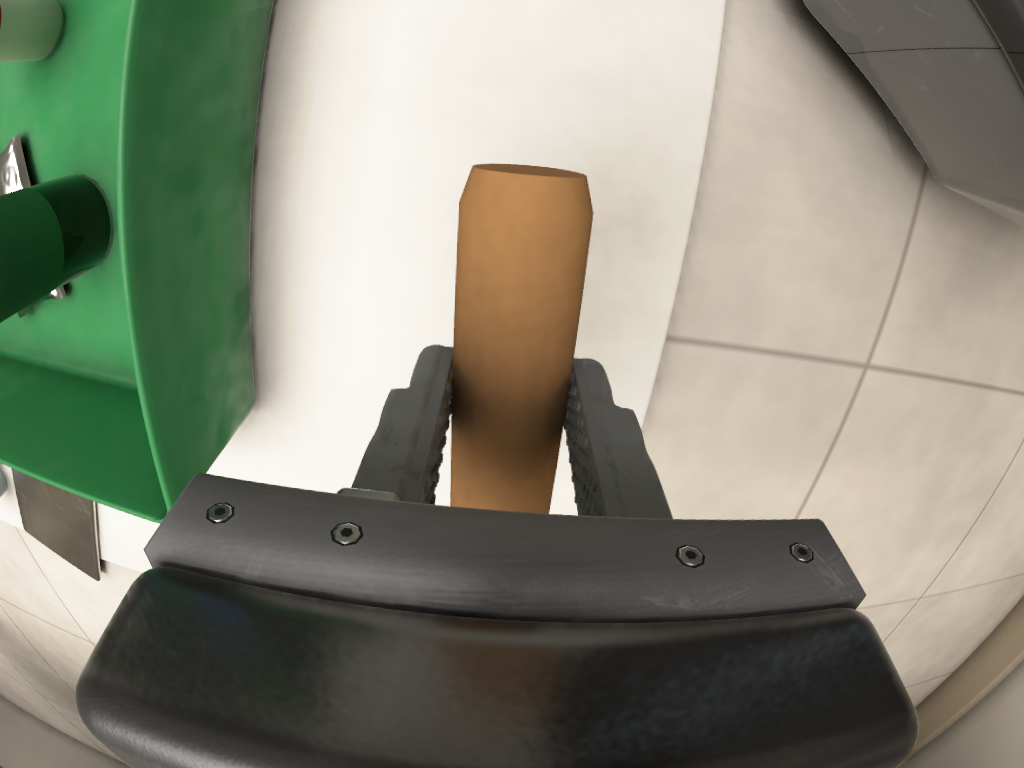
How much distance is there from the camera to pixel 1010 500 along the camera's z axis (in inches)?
15.93

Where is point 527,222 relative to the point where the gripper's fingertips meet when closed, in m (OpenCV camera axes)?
(0.004, -0.036, -0.048)

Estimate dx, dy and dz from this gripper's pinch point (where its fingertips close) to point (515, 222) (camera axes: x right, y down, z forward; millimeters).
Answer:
(1, -36, -47)

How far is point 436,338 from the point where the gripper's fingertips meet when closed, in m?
0.152

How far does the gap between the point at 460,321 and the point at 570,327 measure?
3.0 centimetres

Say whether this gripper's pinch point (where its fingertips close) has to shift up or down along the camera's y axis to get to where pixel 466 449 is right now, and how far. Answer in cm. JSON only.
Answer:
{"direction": "down", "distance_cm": 2.1}

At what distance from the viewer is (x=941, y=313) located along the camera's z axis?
0.979 ft

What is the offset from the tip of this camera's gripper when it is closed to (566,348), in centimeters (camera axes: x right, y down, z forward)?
(1.5, -0.8, -2.5)

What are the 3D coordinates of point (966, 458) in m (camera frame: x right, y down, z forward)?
(0.452, 0.074, 0.369)

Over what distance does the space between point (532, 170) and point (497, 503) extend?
98mm

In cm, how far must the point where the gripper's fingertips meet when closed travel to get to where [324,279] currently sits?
17.8

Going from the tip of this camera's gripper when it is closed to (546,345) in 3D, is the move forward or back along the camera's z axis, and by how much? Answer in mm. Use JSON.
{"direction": "back", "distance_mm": 30}

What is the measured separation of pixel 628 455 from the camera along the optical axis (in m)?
0.115

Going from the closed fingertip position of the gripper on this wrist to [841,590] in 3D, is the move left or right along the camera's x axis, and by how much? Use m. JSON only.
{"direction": "right", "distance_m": 0.052}

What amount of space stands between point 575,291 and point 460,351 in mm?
36

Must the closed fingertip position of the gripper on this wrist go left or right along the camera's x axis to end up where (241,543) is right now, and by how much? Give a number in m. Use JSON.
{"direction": "left", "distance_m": 0.038}

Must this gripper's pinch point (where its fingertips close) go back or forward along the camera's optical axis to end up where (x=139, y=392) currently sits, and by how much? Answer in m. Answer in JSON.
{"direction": "forward", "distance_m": 0.024}

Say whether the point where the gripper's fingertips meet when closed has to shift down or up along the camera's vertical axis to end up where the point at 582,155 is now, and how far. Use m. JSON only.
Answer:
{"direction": "up", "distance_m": 0.120}

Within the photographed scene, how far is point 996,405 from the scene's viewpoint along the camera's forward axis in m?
0.339

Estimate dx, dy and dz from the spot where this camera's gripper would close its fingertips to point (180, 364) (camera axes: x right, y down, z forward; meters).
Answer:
(-0.163, -0.008, 0.054)
